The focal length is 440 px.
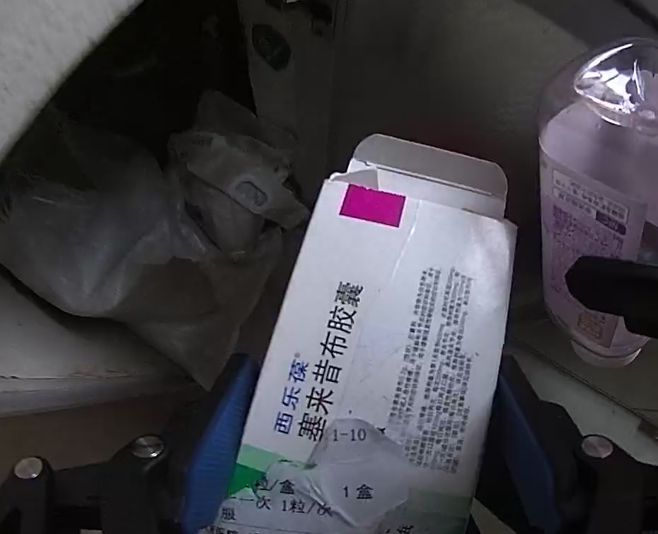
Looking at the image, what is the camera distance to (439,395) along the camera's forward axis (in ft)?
0.297

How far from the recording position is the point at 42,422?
261mm

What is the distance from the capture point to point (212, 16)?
0.386m

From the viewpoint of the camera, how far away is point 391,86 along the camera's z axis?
32.0 centimetres

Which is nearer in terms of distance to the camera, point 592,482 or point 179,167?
point 592,482

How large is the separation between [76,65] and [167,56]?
357mm

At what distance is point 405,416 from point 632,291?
0.063m

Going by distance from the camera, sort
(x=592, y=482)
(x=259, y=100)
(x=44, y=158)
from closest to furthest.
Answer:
(x=592, y=482) → (x=44, y=158) → (x=259, y=100)

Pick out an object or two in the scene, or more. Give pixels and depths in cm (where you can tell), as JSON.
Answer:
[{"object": "white medicine box", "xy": [384, 367], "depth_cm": 9.3}, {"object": "bottle", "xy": [632, 197]}]

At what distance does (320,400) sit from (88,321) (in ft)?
1.642

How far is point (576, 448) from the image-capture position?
6.8 cm

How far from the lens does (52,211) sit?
32.4 cm

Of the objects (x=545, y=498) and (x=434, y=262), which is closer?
(x=545, y=498)

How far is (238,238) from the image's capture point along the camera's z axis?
649 mm

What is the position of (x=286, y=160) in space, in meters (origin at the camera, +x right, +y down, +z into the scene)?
(-0.058, -0.144, 0.572)

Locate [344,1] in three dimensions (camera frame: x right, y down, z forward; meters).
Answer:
(0.007, -0.178, 0.252)

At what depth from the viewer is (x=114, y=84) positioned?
0.391 m

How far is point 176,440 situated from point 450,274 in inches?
2.86
